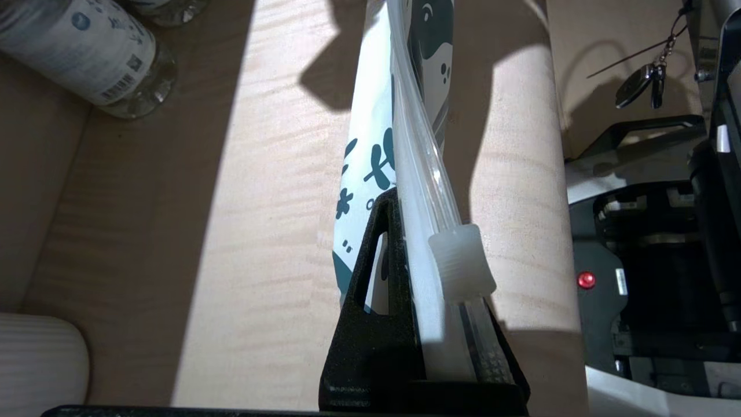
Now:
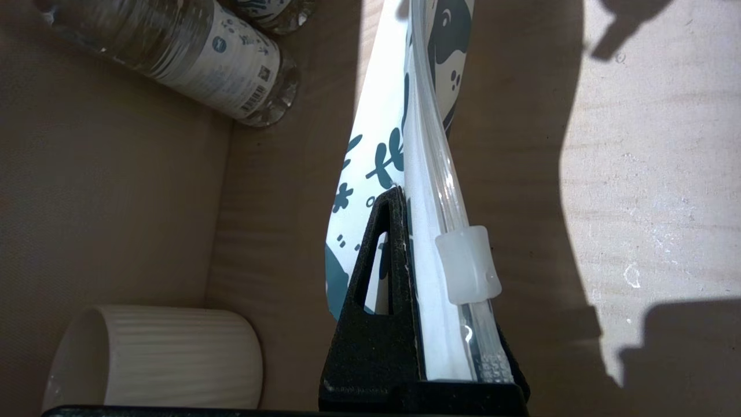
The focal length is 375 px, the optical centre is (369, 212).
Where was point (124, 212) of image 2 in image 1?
out of view
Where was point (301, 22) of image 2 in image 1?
[186, 19]
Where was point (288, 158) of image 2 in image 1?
[152, 156]
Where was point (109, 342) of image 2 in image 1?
out of view
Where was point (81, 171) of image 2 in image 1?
out of view
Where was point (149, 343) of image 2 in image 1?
out of view
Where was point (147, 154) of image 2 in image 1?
out of view
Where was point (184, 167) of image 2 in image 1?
[16, 147]
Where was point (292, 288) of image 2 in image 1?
[138, 292]
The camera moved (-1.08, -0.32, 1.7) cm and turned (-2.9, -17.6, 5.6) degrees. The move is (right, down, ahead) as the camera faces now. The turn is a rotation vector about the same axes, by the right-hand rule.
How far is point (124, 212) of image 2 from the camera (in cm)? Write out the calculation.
Same point in image 1: out of view, so can't triangulate
Depth by eye ≈ 27.7 cm
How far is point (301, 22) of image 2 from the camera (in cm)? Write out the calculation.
Same point in image 1: (186, 19)
Lens distortion: small
Corrected for the turn = (186, 19) rotated by (2.9, 17.6, -5.6) degrees = (294, 27)
Parallax in x = 294 - 301 = -7 px, too small to triangulate
Depth by eye ≈ 32.5 cm
